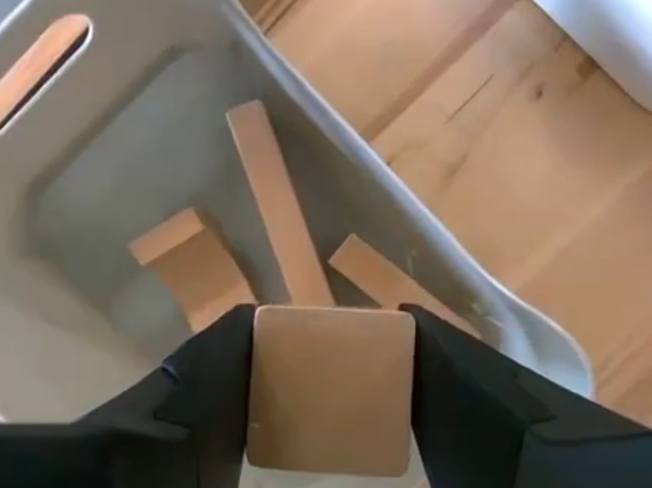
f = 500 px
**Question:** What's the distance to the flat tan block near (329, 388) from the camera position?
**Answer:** 8.9 cm

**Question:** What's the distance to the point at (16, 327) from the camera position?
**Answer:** 16.9 cm

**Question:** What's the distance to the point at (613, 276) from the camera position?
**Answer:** 21.6 cm

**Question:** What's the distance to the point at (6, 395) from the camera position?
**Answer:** 14.2 cm

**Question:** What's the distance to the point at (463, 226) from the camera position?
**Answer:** 21.6 cm

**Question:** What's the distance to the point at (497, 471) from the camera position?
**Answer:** 6.8 cm

